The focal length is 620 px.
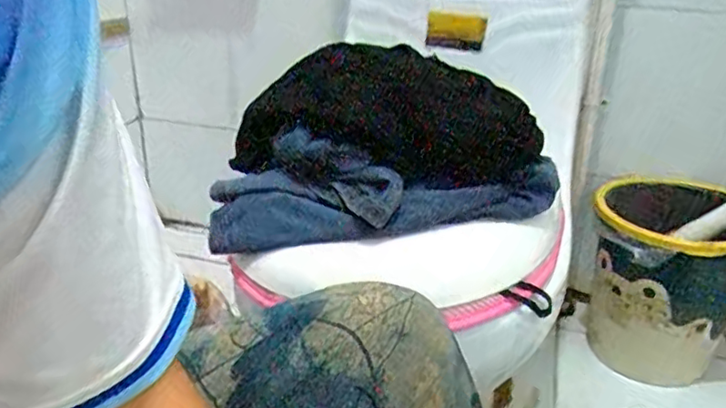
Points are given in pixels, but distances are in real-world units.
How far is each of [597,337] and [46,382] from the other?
0.982 metres

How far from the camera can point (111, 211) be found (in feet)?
0.878

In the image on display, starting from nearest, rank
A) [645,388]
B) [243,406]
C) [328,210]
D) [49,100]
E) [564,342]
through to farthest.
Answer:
[49,100] → [243,406] → [328,210] → [645,388] → [564,342]

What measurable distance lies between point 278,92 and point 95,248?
34.5cm

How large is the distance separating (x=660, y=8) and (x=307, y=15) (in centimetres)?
59.3

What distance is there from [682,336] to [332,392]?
0.785 metres

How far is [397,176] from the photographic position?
0.528m

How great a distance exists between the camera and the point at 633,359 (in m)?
1.019

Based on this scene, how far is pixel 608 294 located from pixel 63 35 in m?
0.957

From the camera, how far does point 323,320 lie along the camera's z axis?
37.8cm

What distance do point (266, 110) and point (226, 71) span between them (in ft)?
2.279

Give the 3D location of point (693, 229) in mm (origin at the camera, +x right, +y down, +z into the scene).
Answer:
(579, 45, 1078)

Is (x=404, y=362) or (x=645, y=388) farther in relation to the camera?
(x=645, y=388)

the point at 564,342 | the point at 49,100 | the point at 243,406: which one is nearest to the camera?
the point at 49,100

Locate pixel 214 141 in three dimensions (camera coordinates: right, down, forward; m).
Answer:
(-0.308, -0.129, 1.276)

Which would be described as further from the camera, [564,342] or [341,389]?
[564,342]

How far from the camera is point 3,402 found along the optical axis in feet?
0.838

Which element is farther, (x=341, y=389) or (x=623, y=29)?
(x=623, y=29)

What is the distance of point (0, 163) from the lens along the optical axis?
216 mm

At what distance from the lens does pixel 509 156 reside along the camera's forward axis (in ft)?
1.822

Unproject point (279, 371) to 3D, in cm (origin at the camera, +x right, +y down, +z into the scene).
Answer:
(-4.9, 9.9, 36.4)

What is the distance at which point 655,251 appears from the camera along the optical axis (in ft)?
2.972

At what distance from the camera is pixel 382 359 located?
366 millimetres
